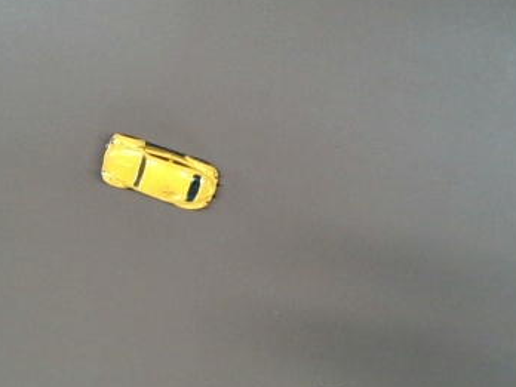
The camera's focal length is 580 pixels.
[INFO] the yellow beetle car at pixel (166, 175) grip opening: 4.3 centimetres
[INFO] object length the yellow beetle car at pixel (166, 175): 10.6 centimetres
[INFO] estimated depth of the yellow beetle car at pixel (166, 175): 50.8 centimetres
